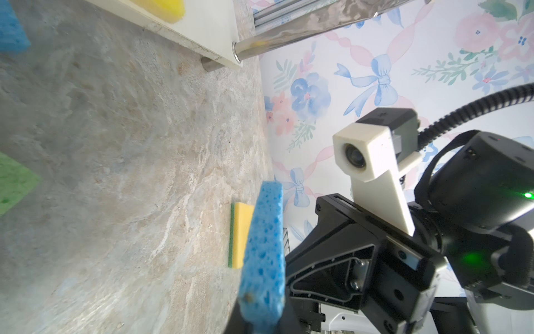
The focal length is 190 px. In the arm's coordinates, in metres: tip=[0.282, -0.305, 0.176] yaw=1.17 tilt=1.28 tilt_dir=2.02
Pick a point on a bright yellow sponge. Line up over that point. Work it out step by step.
Bright yellow sponge: pixel (242, 210)
Going straight down, the gripper lands at: (79, 266)
Error right in the picture ≈ 0.238 m
Error up in the picture ≈ 0.073 m
Picture right, in the arm's axes = (cos(yaw), sin(yaw)) = (cos(1.17), sin(1.17)) = (0.390, 0.921)
Picture up, in the arm's axes = (-sin(yaw), cos(yaw)) = (-0.921, 0.390)
Move = error right · picture right + error up · picture up = 0.238 · (0.390, 0.921) + 0.073 · (-0.921, 0.390) = (0.026, 0.248) m
Target = tip + move = (0.282, -0.305) + (0.026, 0.248) = (0.308, -0.057) m
Length of the move = √(0.026² + 0.248²) = 0.249 m
Already lined up (within 0.02 m)? 0.249 ≥ 0.02, so no
